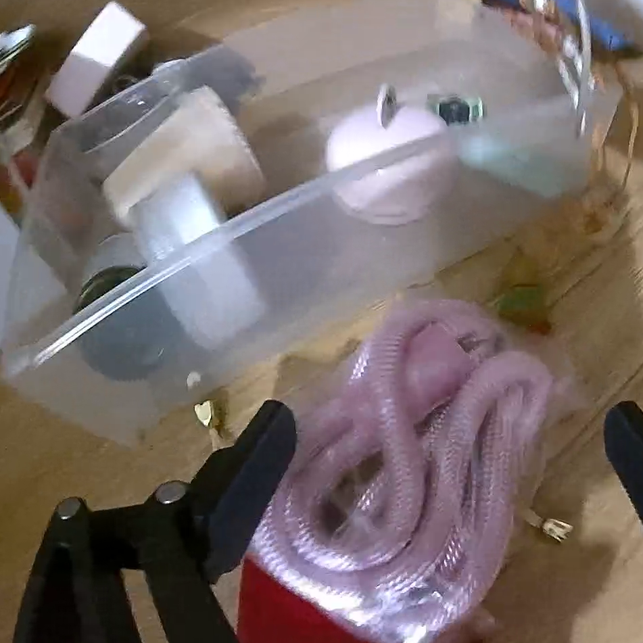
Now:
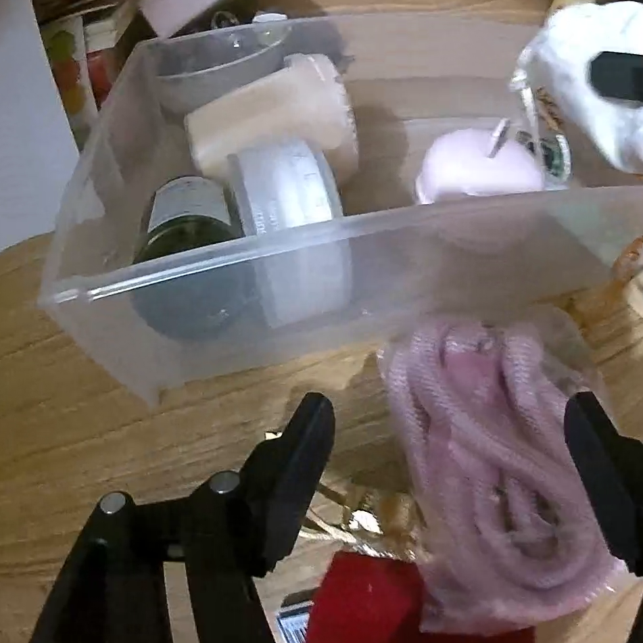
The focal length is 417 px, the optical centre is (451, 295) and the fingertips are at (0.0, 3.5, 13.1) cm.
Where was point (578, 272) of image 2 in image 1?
[516, 215]
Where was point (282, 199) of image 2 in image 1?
[175, 228]
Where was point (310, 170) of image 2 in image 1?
[194, 196]
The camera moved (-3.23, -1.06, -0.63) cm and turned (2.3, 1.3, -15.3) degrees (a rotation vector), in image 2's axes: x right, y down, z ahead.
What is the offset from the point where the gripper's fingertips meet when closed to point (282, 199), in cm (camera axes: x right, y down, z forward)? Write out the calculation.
Same point in image 1: (175, 228)
Lens distortion: too large to triangulate
Depth: about 12.5 cm
Right of the camera: about -5.5 cm
Down from the camera: about -3.1 cm
From the fingertips = (right, down, depth) - fingertips = (-5.5, -3.1, 12.5) - (0.0, 3.5, 13.1) = (-5.5, -6.6, -0.6) cm
Between the fingers? no
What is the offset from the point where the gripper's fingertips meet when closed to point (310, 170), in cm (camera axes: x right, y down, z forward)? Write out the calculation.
Same point in image 1: (194, 196)
Lens distortion: too large to triangulate
Depth: about 13.3 cm
Right of the camera: about -4.9 cm
Down from the camera: about -4.3 cm
From the fingertips = (right, down, depth) - fingertips = (-4.9, -4.3, 13.3) - (0.0, 3.5, 13.1) = (-4.9, -7.8, 0.2) cm
Between the fingers? no
